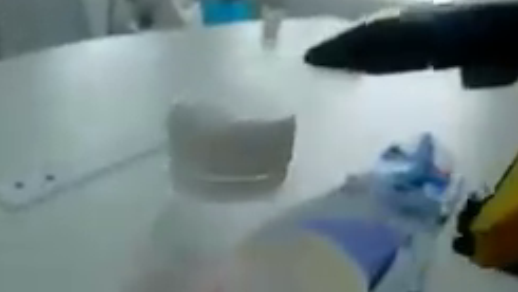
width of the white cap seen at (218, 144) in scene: 1.7 cm.
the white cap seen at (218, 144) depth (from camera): 10.5 cm.
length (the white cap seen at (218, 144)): 3.1 cm.
